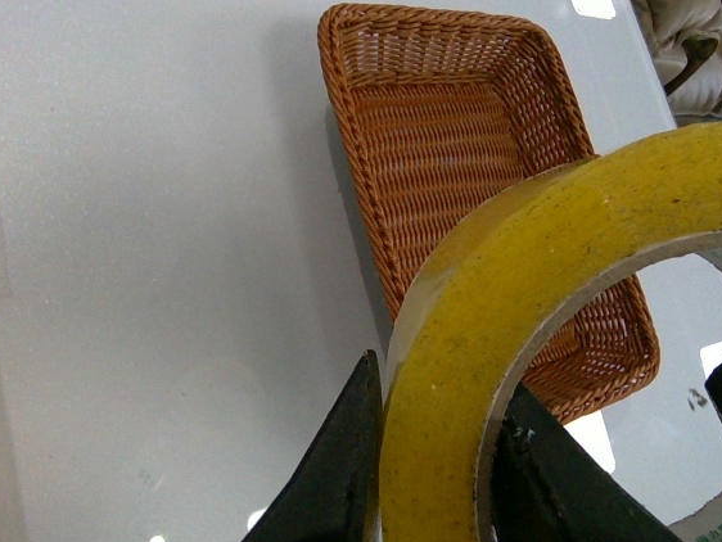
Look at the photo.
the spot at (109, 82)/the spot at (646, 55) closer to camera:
The spot at (109, 82).
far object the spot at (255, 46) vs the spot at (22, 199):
The spot at (255, 46).
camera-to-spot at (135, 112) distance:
0.368 m.
